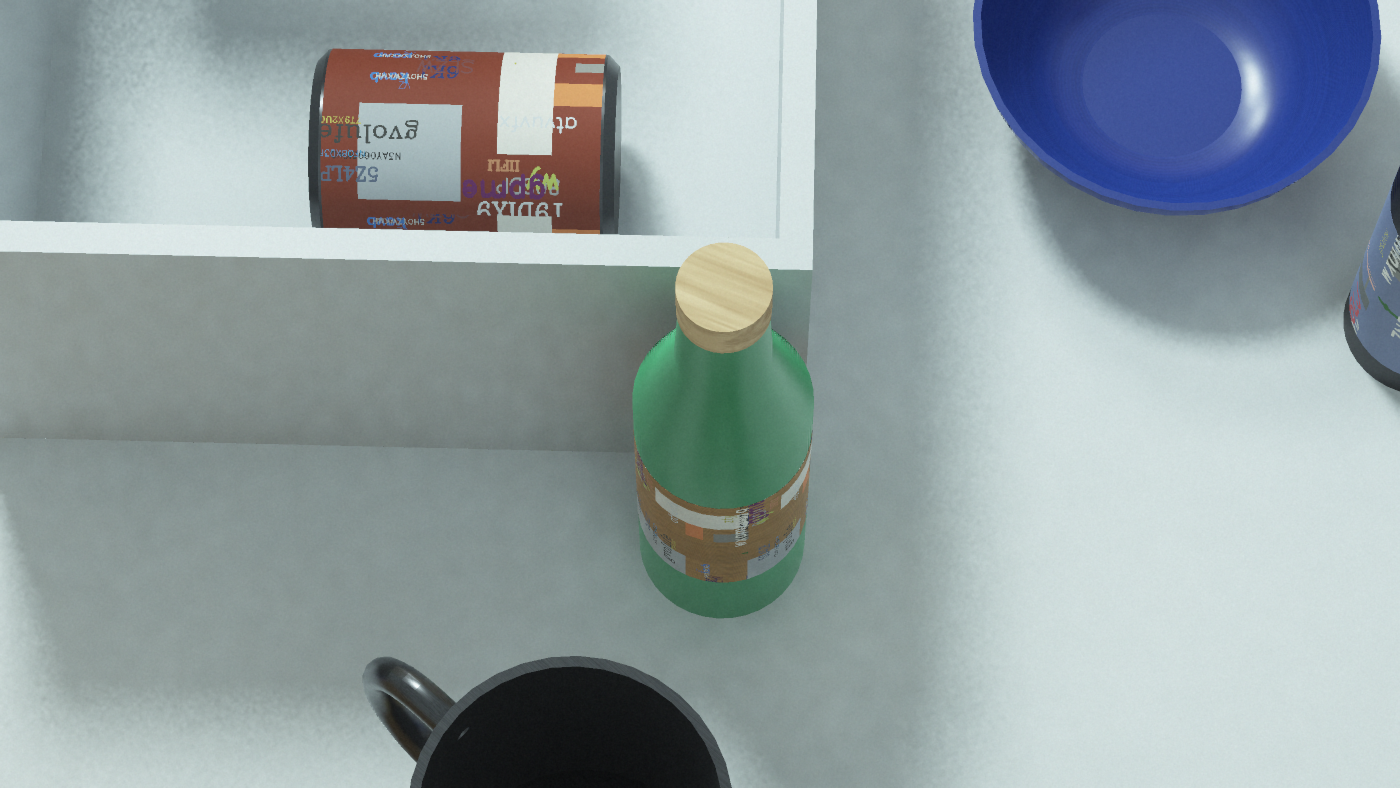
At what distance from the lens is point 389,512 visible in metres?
1.375

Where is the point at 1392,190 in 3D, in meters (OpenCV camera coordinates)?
(0.239, -0.070, 1.302)

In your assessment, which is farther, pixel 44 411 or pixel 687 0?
pixel 687 0

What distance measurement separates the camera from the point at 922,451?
1383mm

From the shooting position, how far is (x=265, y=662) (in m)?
1.354

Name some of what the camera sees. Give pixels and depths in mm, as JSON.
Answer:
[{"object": "can", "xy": [465, 141], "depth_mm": 1348}, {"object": "mug", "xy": [547, 728], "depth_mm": 1069}]

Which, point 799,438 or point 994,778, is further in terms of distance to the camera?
point 994,778

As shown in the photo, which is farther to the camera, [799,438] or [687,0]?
[687,0]

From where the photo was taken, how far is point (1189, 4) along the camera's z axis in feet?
4.744

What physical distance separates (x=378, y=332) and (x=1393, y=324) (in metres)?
0.363

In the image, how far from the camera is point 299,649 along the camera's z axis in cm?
135.6

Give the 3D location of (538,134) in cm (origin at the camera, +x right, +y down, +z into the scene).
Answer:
(-5.8, -9.3, 134.8)

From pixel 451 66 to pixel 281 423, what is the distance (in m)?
0.143

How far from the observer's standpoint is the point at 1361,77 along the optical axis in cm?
138.8

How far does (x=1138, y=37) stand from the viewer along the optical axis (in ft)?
4.731

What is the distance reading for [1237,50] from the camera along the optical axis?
56.66 inches

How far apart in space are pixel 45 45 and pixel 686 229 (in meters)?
0.253
